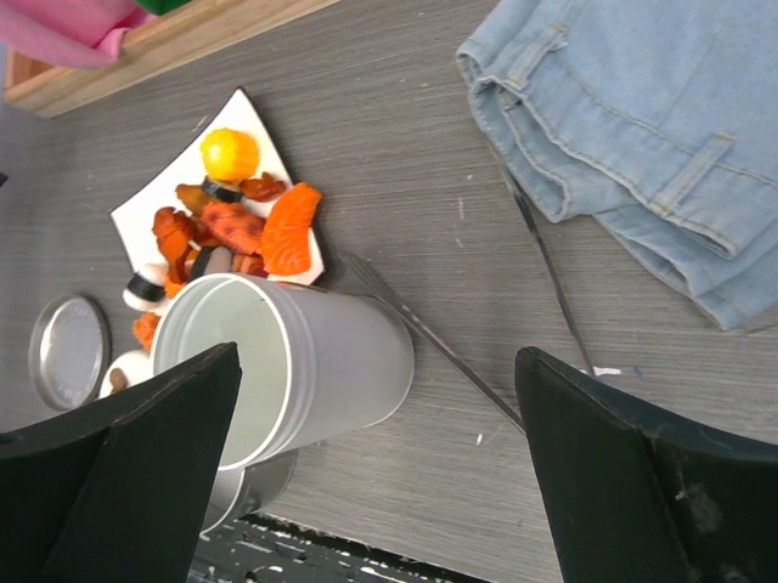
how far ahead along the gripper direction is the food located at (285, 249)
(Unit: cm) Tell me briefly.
20.3 centimetres from the fingertips.
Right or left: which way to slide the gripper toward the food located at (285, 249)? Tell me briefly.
Confirmed: left.
